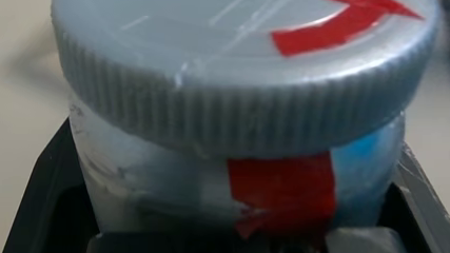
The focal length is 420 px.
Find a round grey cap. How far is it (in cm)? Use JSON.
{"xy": [236, 40], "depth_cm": 5.8}
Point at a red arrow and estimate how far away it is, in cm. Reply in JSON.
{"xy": [369, 3], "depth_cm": 6.6}
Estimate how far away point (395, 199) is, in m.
0.076
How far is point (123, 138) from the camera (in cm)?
6.2
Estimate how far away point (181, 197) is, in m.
0.061
